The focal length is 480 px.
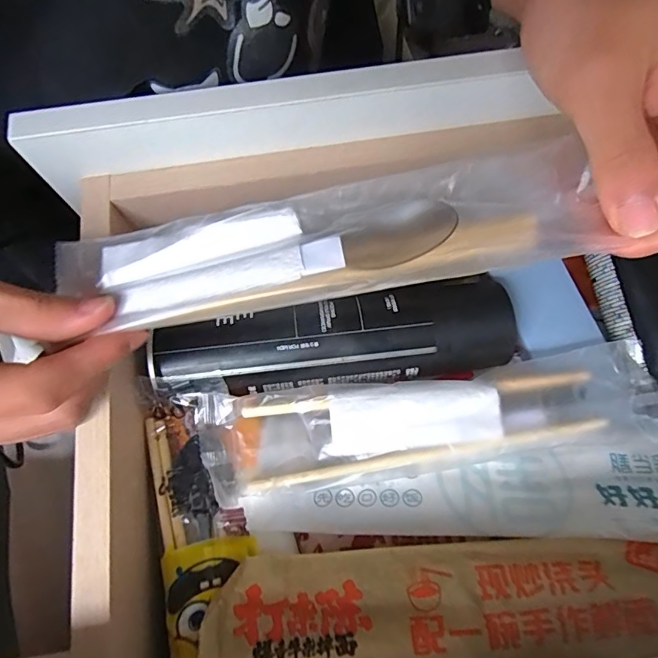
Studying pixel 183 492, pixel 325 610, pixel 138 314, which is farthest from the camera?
pixel 183 492

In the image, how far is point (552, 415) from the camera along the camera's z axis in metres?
0.244

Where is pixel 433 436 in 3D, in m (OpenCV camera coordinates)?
(0.054, 0.055, 0.245)

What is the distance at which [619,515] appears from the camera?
226 millimetres

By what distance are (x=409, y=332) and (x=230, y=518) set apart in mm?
134

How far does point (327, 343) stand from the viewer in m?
0.253

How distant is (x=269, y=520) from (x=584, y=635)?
15.5cm

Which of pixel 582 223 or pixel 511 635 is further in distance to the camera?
pixel 511 635

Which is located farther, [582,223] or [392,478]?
[392,478]

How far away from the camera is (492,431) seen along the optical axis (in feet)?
0.815

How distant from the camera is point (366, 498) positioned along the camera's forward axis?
243 mm

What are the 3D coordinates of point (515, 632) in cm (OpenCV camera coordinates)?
(8.5, 13.7, 21.5)

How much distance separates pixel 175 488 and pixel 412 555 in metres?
0.122

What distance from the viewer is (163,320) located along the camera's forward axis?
0.192 metres

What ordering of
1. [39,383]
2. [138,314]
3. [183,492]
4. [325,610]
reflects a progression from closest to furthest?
1. [39,383]
2. [138,314]
3. [325,610]
4. [183,492]

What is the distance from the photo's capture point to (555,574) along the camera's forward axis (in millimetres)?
229

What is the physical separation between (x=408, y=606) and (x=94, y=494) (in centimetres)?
15.0

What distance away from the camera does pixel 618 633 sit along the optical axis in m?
0.218

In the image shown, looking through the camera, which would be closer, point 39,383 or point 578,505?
point 39,383

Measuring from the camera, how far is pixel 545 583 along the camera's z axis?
227 millimetres

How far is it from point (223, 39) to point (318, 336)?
155 millimetres

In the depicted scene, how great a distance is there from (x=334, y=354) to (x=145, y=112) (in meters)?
0.153

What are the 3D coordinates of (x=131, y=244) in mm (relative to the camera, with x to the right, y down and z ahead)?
(-88, -38, 213)
